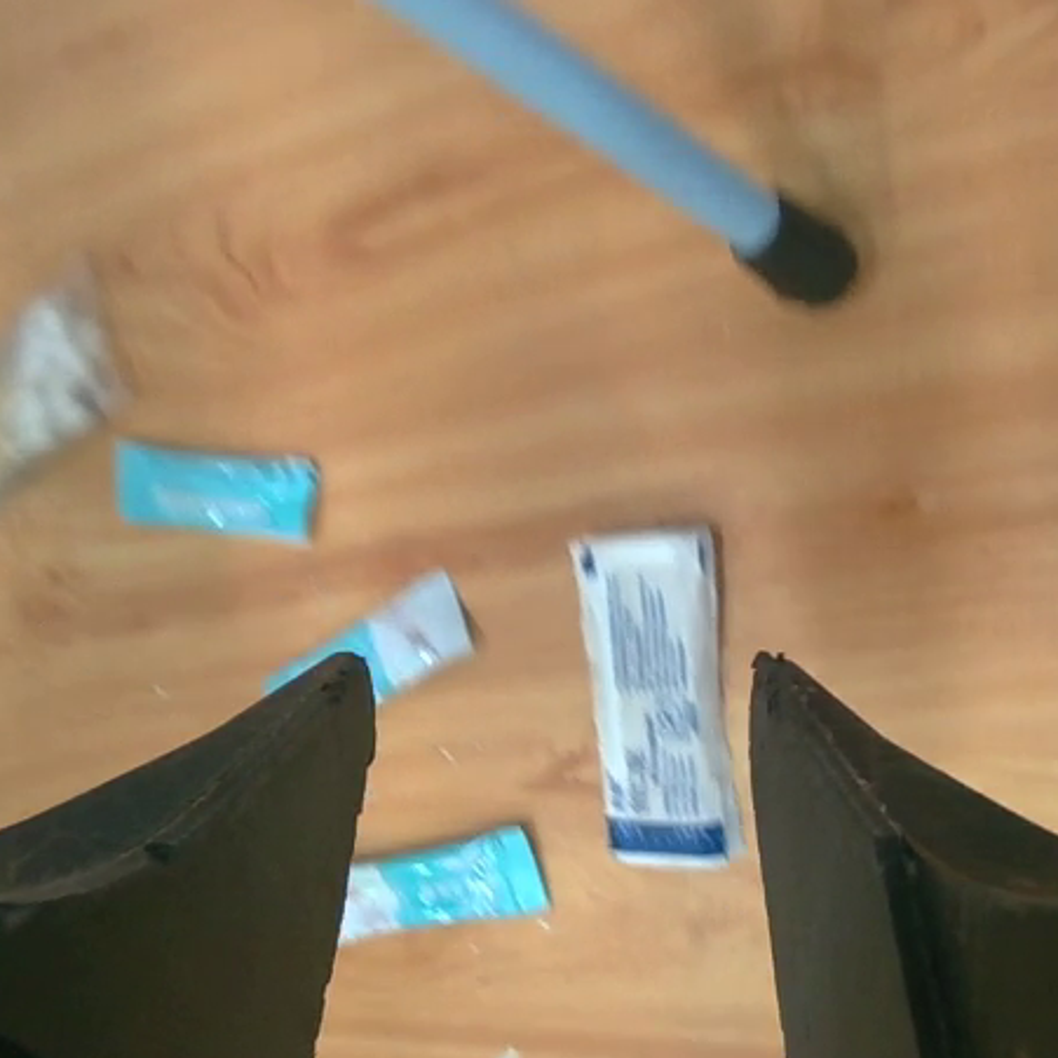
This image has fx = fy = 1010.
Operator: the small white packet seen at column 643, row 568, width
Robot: 3.3 cm
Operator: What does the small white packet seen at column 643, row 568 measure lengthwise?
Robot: 8.5 cm
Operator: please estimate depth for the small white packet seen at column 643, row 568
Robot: 24.5 cm
